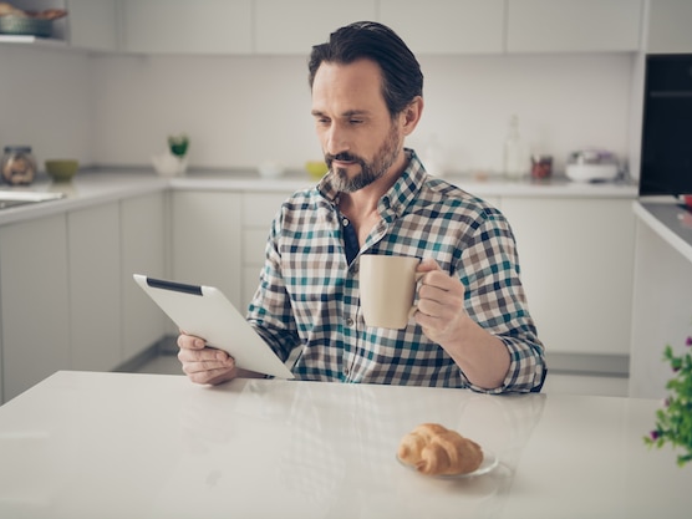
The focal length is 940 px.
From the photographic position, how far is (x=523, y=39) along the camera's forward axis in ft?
14.1

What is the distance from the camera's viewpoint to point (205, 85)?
4.94m

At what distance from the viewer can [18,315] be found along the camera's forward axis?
311cm

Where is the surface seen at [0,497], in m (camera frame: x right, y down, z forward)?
(-0.39, 0.27, 1.07)

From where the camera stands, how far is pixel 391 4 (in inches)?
172

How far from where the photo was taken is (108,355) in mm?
3879

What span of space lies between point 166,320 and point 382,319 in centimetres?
340

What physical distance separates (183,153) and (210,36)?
1.97 feet

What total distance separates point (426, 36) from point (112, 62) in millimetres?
1706

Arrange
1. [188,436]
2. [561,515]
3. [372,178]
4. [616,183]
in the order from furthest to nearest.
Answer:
[616,183] > [372,178] > [188,436] > [561,515]

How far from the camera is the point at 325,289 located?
5.84 feet

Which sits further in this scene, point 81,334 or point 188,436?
point 81,334

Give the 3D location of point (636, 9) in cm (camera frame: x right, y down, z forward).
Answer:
(131, -113, 424)

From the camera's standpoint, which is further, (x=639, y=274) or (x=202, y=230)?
(x=202, y=230)

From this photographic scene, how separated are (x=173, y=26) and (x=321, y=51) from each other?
2.97m

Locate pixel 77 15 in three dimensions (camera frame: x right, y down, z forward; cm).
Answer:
(-119, -108, 416)

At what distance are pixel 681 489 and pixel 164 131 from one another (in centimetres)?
423

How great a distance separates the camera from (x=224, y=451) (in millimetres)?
1205

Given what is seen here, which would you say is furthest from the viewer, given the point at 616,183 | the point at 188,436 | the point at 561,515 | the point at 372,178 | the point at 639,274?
the point at 616,183

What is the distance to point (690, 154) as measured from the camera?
13.7ft

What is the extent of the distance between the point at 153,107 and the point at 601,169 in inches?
91.4

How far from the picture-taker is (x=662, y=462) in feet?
3.88
